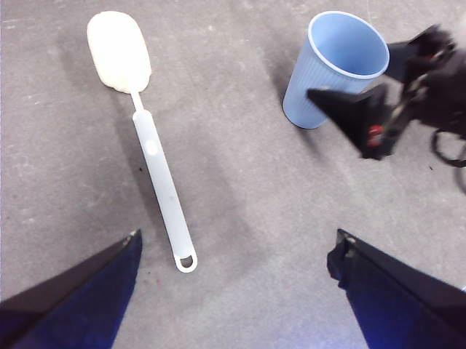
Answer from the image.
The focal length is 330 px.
Which way would you flick the brush handle near (159, 171), right or left from the camera's view, to shrink its gap to the cup near (344, 54)?
=> Right
Would a leftward swipe starting at the cup near (344, 54), as seen by the camera, head toward the brush handle near (159, 171)?
=> Yes
